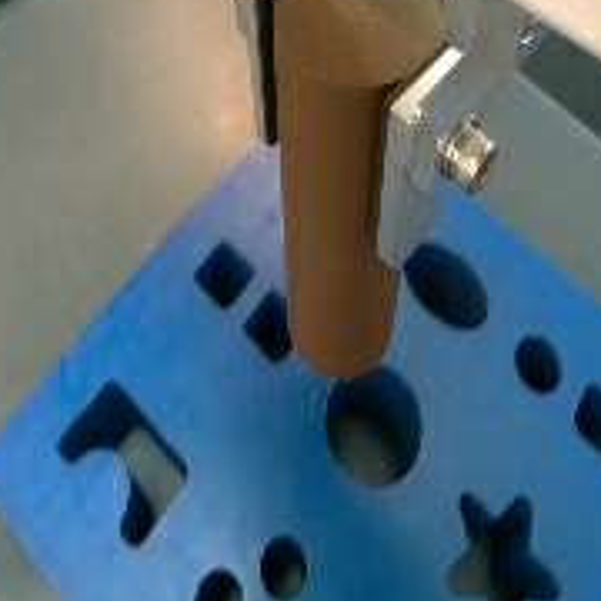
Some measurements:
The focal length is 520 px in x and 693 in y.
the spot at x=238, y=308 camera range (millimetres) = 250
sensor-to-spot at x=545, y=345 distance (millimetres) = 249
the spot at x=278, y=338 or the spot at x=205, y=355 farther away = spot at x=278, y=338
the spot at x=338, y=28/the spot at x=432, y=445 farther from lens = spot at x=432, y=445
Euclidean the spot at x=338, y=28–the spot at x=238, y=308 (millimetres) = 147
distance camera to the spot at x=475, y=519 (millimetres) = 227
